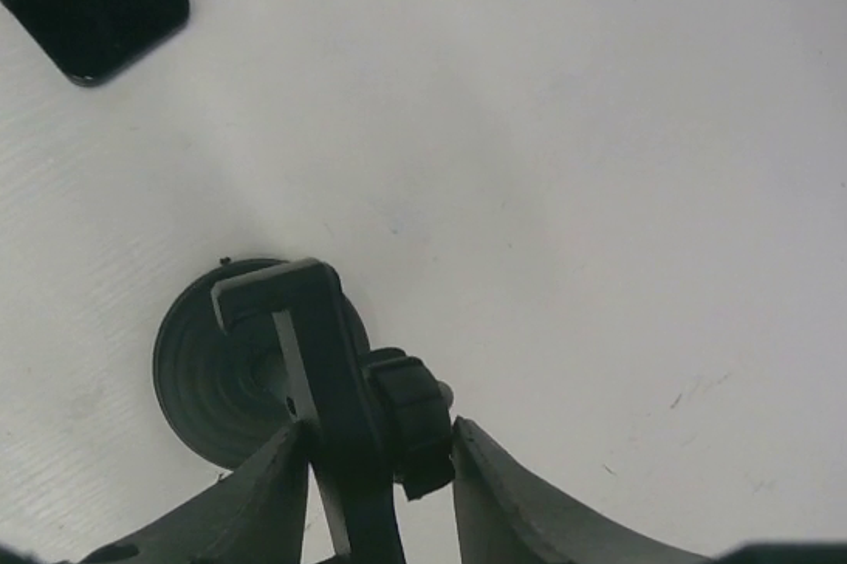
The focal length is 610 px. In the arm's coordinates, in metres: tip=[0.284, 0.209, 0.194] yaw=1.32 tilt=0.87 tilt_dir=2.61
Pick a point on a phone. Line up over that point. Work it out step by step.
Phone: at (95, 28)
Going straight down, the gripper lands at: (378, 434)
Gap right in the picture ~ -0.084 m
Gap up in the picture ~ 0.166 m
Picture right, in the arm's axes = (cos(yaw), sin(yaw)) = (cos(1.32), sin(1.32)) = (0.248, 0.969)
Picture up, in the arm's axes = (-sin(yaw), cos(yaw)) = (-0.969, 0.248)
Move = gap right * picture right + gap up * picture up = -0.084 * (0.248, 0.969) + 0.166 * (-0.969, 0.248) = (-0.182, -0.040) m
Target = tip + move = (0.284, 0.209) + (-0.182, -0.040) = (0.102, 0.169) m
Length of the move = sqrt((-0.182)**2 + (-0.040)**2) = 0.186 m
Lined up already (within 0.02 m)? 0.186 >= 0.02, so no
